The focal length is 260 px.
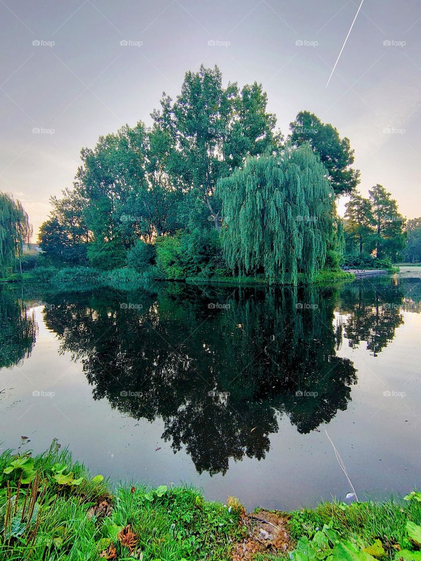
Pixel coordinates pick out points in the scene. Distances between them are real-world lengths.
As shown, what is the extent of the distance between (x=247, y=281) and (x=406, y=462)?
17.6m

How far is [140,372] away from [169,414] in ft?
4.88

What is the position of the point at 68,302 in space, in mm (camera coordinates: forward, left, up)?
(13312, 7226, -1102)

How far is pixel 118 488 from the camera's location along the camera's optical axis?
2.17m

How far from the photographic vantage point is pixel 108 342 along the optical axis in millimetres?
6516

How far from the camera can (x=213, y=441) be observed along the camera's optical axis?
9.45 ft

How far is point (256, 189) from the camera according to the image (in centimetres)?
1529

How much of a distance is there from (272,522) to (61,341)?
6.49m

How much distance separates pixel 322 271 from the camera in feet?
68.1

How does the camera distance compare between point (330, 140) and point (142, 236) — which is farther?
point (142, 236)

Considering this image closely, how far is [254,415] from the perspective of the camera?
337cm

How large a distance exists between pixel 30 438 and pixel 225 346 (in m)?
3.85

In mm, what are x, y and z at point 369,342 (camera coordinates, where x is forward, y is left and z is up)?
(6148, -3739, -1445)

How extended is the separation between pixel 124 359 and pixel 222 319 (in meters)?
3.81

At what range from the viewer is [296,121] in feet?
88.1

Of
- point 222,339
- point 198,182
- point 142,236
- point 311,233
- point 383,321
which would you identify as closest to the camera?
point 222,339

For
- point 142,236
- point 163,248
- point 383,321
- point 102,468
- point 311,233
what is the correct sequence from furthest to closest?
point 142,236 > point 163,248 > point 311,233 > point 383,321 > point 102,468

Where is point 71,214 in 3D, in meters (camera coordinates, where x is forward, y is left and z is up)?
(39.34, 20.83, 9.84)

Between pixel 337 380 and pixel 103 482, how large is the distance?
3.59 meters

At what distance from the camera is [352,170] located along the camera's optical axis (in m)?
26.5

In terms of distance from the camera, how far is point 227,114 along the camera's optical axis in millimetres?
22812

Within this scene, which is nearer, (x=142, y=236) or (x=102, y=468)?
(x=102, y=468)
